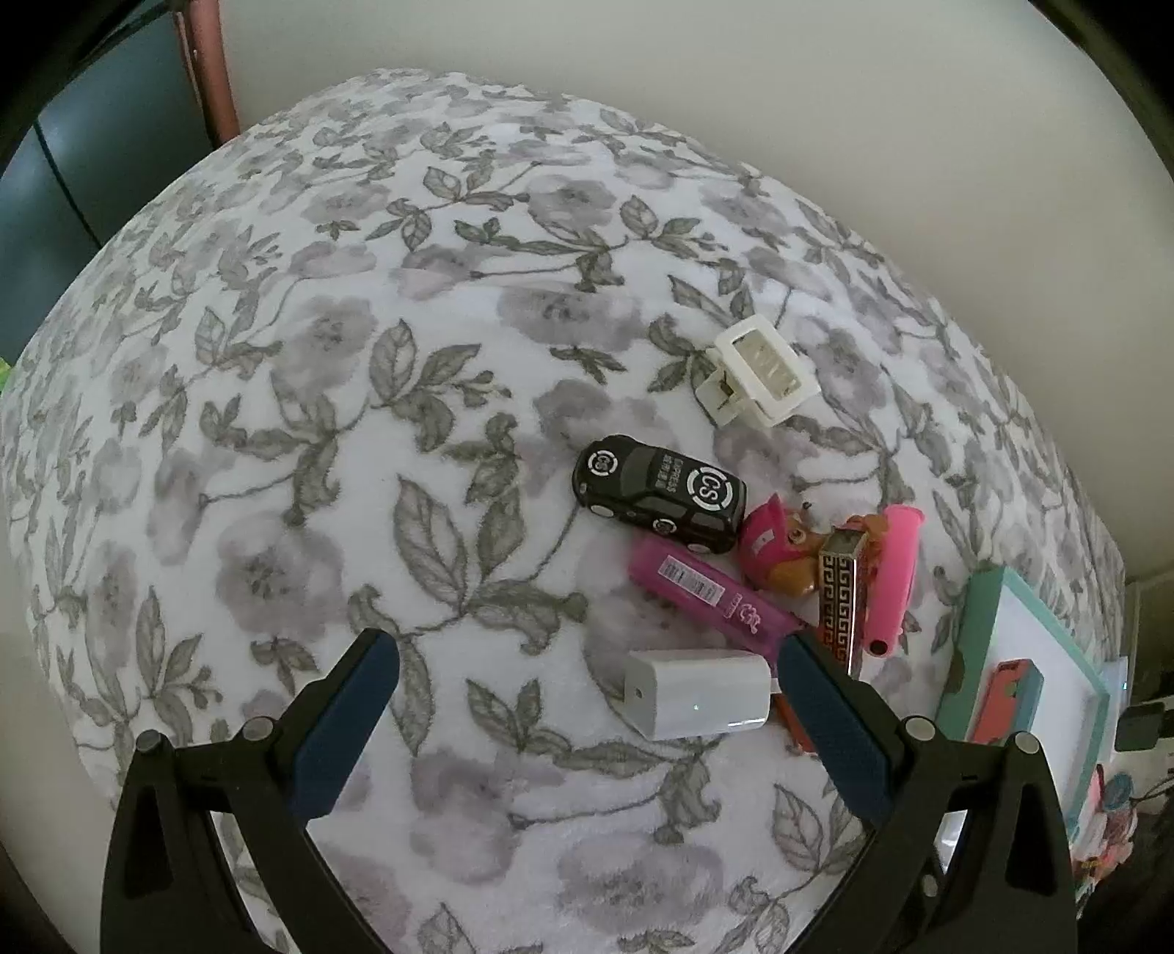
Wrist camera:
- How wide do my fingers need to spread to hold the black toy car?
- 0.032 metres
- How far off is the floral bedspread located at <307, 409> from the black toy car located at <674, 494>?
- 0.177 metres
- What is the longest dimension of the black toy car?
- 0.070 metres
